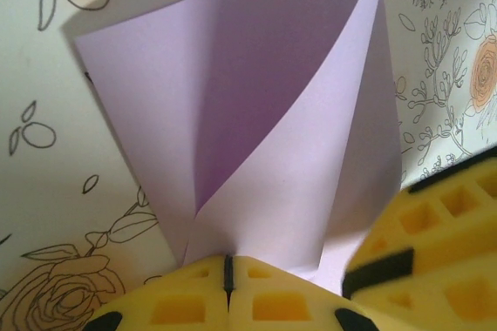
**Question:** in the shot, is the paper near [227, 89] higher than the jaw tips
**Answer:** Yes.

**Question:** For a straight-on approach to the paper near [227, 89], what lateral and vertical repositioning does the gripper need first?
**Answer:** 0.0 cm to the left, 4.9 cm up.

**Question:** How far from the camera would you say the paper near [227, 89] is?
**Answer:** 8.0 cm.

